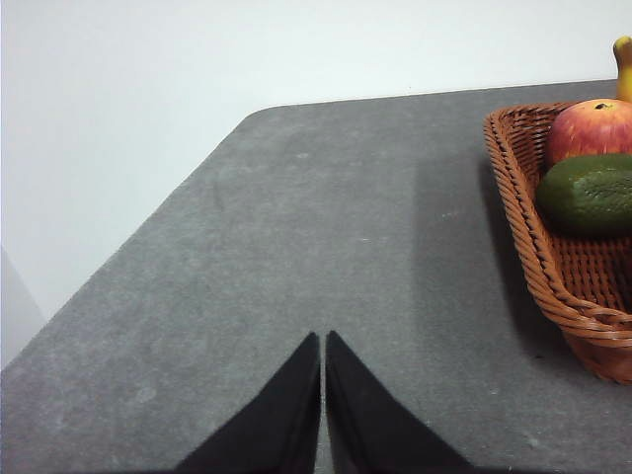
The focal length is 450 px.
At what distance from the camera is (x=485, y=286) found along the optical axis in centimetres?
31.0

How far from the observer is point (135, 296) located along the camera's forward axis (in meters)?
0.355

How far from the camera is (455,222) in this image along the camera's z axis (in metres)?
0.381

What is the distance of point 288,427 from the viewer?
7.8 cm

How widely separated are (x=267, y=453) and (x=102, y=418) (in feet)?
0.769

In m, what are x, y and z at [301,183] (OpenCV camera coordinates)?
(-0.024, -0.059, 0.489)

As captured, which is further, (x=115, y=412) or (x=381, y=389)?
(x=115, y=412)

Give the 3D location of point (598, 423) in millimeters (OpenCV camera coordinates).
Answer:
(134, 90, 218)

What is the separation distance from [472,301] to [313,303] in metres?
0.108

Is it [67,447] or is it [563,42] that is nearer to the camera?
[67,447]

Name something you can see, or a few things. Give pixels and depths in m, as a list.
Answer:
- basket (524,238): 0.249 m
- dark green oval fruit (591,194): 0.295 m

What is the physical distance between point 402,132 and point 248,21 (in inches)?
12.24

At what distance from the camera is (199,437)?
241 mm

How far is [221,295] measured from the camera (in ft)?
1.120

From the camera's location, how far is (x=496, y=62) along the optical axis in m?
0.658

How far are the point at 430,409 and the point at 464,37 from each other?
576 millimetres

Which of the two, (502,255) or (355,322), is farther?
(502,255)

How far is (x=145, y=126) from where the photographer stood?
795 millimetres
